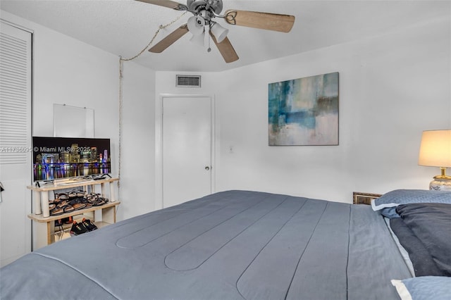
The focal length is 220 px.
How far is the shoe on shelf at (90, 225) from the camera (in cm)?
230.5
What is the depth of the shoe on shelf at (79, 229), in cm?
220.1
